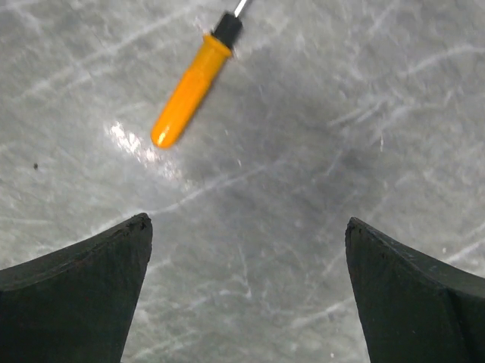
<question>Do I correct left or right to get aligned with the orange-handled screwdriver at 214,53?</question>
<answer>left</answer>
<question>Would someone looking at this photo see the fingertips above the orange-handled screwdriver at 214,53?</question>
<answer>no</answer>
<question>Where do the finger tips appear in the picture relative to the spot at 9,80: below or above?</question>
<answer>below</answer>
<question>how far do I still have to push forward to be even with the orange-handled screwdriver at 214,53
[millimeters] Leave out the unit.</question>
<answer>92</answer>
